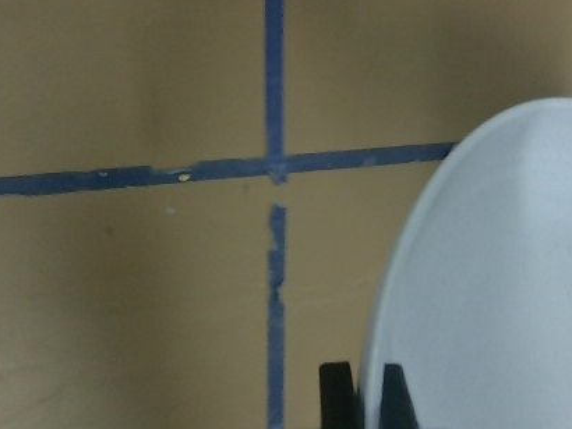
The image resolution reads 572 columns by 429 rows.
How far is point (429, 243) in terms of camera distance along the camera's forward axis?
0.189 m

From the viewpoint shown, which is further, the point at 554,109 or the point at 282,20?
the point at 282,20

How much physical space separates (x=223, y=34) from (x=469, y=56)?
0.133 meters

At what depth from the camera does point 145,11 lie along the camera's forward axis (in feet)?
0.929

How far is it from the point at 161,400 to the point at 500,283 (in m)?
0.201

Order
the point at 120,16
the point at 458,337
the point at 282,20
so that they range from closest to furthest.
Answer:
the point at 458,337
the point at 120,16
the point at 282,20

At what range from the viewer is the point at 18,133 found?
0.925 feet

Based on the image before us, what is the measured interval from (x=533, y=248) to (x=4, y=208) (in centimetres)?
22.0

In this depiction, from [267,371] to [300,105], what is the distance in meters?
0.143

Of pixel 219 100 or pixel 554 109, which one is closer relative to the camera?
pixel 554 109

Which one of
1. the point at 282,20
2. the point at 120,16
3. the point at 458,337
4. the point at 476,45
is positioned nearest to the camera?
the point at 458,337

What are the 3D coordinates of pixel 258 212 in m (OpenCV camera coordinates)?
(-0.014, -0.001, 0.325)

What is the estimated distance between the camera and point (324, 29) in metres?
0.309

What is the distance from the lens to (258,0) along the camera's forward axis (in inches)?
11.66

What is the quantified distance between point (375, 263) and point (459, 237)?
159 millimetres

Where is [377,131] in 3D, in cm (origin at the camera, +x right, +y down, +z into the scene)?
(4.8, -4.3, 33.2)

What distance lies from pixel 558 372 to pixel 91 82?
219 mm

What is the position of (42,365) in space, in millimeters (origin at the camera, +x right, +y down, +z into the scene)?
(-114, 71, 313)

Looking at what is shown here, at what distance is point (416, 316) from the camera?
18.5cm

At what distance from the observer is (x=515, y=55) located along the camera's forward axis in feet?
1.127

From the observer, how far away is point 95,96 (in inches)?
11.29

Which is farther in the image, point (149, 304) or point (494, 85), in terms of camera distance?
point (494, 85)

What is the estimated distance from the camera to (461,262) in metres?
0.195
